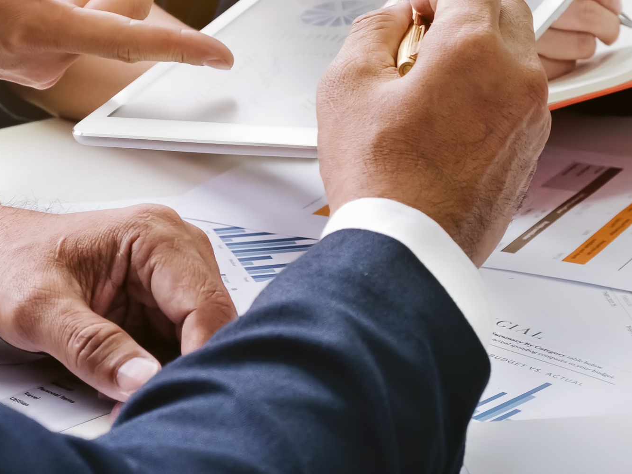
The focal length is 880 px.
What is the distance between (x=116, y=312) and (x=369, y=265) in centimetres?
23

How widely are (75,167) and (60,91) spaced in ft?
0.55

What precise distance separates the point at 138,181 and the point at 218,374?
51cm

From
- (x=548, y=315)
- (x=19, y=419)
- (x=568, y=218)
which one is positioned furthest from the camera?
(x=568, y=218)

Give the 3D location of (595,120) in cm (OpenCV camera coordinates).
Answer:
(31, -13, 102)

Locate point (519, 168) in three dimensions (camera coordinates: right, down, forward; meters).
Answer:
(0.12, -0.04, 0.54)

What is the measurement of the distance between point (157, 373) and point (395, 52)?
283 millimetres

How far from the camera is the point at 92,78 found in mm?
969

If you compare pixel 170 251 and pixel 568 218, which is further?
pixel 568 218

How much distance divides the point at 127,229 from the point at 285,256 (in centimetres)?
17

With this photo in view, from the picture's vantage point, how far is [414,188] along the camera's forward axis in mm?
450

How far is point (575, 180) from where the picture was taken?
861 mm

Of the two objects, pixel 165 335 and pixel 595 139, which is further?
pixel 595 139

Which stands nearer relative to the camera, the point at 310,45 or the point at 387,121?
the point at 387,121

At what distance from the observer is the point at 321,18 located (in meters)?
0.93

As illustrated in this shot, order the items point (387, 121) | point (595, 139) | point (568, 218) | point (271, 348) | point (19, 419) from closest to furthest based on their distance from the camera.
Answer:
point (19, 419)
point (271, 348)
point (387, 121)
point (568, 218)
point (595, 139)

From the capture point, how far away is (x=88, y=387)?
522mm

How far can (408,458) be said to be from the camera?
363mm

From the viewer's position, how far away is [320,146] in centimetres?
52

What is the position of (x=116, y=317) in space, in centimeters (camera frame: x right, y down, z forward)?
(-13, 5, 56)

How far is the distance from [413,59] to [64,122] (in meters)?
0.55

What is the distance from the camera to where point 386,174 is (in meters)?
0.46

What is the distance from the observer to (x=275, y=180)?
2.80 feet
